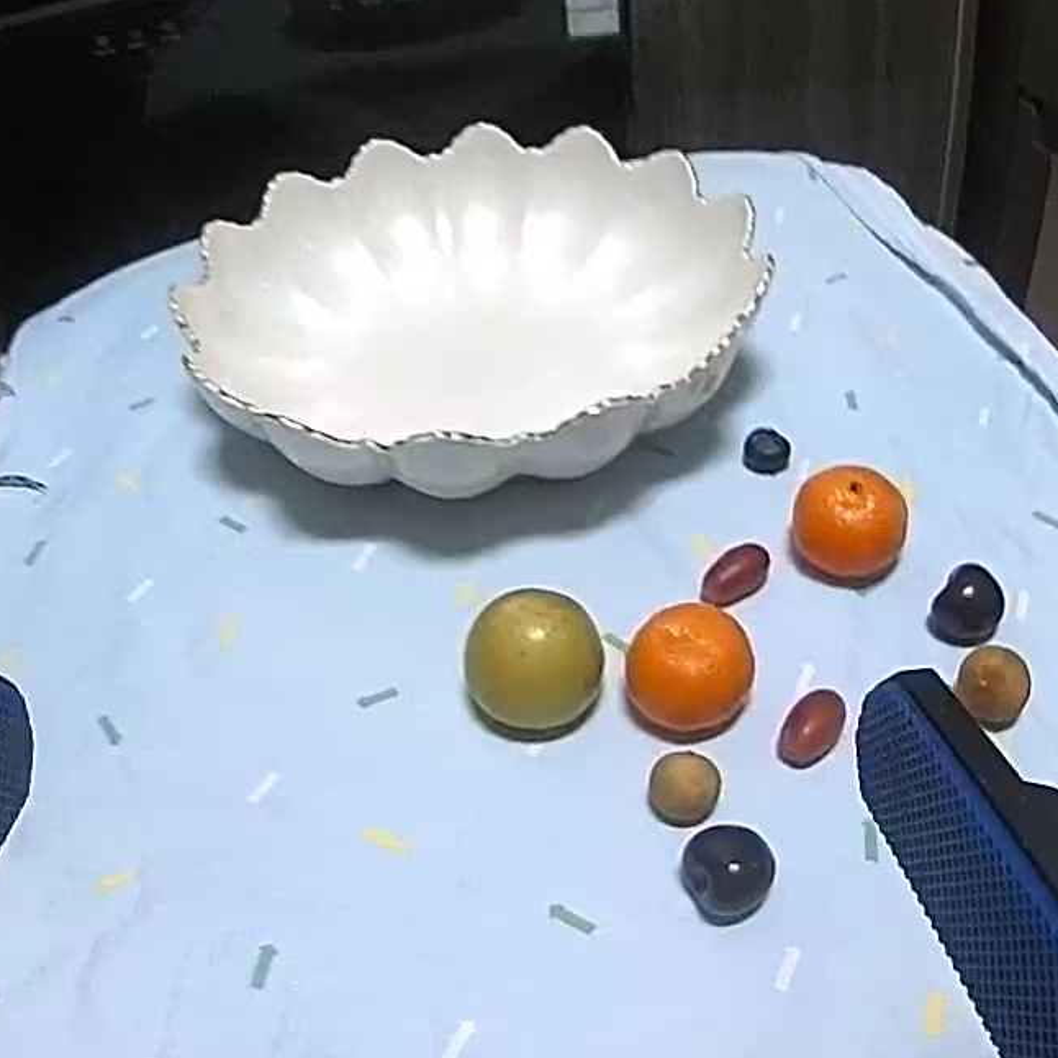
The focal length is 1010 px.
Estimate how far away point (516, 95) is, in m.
0.797
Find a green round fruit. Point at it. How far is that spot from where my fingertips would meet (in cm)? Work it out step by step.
Where the fingertips would meet: pixel (442, 653), depth ≈ 13.1 cm
Green round fruit: pixel (534, 662), depth ≈ 31.8 cm
Ahead = object depth - fingertip depth = 31.8 - 13.1 = 18.7 cm
Right of the fingertips ≈ 2.9 cm
Down from the fingertips ≈ 5.3 cm
Straight-line distance = sqrt(ahead^2 + right^2 + down^2) = sqrt(18.7^2 + 2.9^2 + 5.3^2) = 19.7 cm
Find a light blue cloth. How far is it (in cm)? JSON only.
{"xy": [293, 916], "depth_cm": 28.4}
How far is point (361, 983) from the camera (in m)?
0.263
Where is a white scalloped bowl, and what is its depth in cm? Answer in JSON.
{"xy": [474, 310], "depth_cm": 54.6}
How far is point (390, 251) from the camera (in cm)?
57.3
